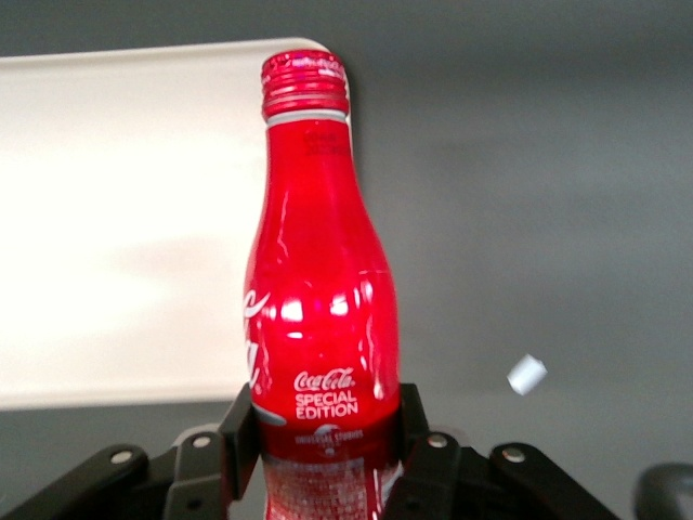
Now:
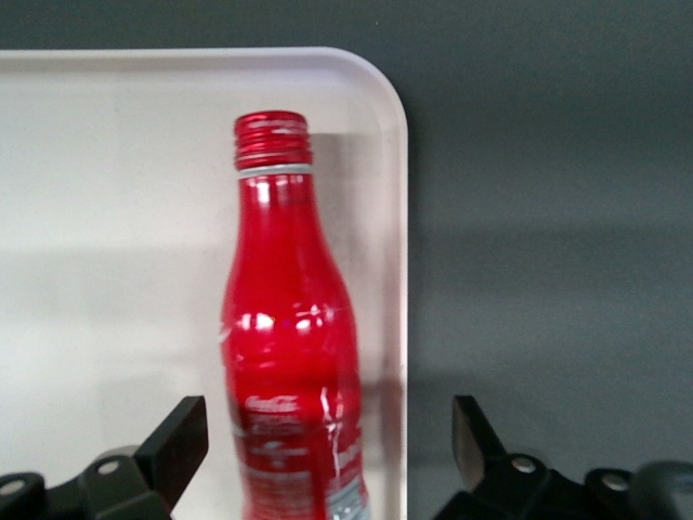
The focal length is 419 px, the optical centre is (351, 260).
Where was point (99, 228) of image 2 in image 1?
[168, 152]
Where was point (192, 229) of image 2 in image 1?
[222, 150]
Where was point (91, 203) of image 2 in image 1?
[163, 137]
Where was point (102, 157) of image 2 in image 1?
[167, 109]
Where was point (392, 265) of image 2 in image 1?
hidden
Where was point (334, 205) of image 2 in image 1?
hidden
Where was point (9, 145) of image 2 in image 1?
[114, 105]
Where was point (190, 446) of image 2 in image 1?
on the gripper
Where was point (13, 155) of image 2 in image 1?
[117, 111]
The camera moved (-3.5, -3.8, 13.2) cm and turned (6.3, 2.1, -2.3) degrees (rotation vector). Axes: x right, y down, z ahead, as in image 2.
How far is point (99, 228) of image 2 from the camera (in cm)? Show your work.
Same point in image 1: (168, 152)
Lens distortion: small
Without the rotation = (168, 152) rotated by (-6.3, -2.1, 2.3) degrees = (157, 191)
Disparity in x = 157 − 99 = 58 px
Pixels from centre = 157 − 351 = -194 px
Depth = (focal length × move right − pixels from centre × move ahead) ÷ disparity = (419 × (-3.5) − (-194) × 13.2) ÷ 58 = (-1466.5 − (-2560.8)) ÷ 58 = 1094.3 ÷ 58 = 18.9 cm
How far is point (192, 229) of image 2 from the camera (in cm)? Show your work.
Same point in image 1: (222, 150)
Lens distortion: small
Without the rotation = (222, 150) rotated by (-6.3, -2.1, 2.3) degrees = (212, 192)
Disparity in y = 192 − 229 = -37 px
Pixels from centre = 192 − 260 = -68 px
Depth = (focal length × move down − pixels from centre × move ahead) ÷ disparity = (419 × (-3.8) − (-68) × 13.2) ÷ (-37) = (-1592.2 − (-897.6)) ÷ (-37) = -694.6 ÷ (-37) = 18.8 cm
